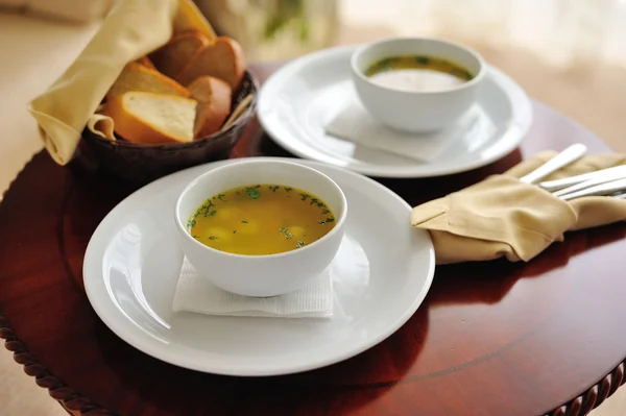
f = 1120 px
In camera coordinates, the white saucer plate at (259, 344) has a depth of 75.5 centimetres.
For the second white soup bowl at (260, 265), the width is 11.3 centimetres.
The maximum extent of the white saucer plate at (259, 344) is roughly 24.4 centimetres.
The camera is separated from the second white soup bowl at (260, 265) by 74.3 centimetres.
